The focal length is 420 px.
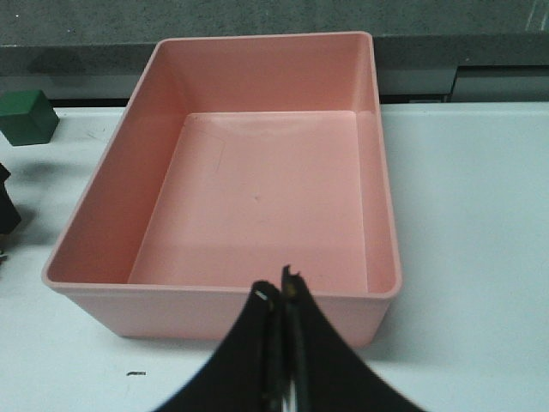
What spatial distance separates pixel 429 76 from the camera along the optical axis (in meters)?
0.513

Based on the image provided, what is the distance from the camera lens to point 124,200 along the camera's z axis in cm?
38.9

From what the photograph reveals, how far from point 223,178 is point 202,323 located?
0.190 m

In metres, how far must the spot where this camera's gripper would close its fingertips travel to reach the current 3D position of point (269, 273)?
0.271

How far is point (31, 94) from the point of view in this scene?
527mm

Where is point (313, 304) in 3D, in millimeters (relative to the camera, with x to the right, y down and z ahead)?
(10, 25, 97)

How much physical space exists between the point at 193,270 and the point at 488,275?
0.261m

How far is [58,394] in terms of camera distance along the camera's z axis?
33.4 cm

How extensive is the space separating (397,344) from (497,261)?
0.124 meters

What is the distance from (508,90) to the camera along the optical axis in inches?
20.29

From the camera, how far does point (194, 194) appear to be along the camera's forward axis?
456 millimetres

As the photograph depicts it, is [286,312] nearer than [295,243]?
Yes

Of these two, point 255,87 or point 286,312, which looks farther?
point 255,87

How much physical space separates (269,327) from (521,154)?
1.517 ft

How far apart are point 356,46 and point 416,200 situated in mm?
179

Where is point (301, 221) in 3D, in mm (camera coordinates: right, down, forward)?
(30, 26, 420)

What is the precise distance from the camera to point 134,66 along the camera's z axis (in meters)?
0.524

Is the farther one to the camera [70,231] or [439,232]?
[439,232]

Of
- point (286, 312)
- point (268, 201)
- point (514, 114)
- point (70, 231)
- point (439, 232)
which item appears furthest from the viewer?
point (514, 114)

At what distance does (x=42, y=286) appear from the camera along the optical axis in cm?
40.1

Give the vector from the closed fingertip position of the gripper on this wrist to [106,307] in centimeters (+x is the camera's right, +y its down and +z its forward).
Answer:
(-12.1, 4.8, 18.8)

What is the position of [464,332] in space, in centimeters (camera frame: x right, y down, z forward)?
(15.3, 10.8, 33.9)

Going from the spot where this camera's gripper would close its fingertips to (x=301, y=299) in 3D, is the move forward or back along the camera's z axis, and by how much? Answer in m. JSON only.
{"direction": "back", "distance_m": 0.018}

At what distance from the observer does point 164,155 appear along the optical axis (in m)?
0.478

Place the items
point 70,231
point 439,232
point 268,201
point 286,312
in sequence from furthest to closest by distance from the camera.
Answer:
point 268,201
point 439,232
point 70,231
point 286,312

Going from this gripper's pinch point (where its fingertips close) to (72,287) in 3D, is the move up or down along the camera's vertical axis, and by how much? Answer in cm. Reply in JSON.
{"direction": "down", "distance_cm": 2.8}

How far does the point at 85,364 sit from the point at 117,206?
0.433ft
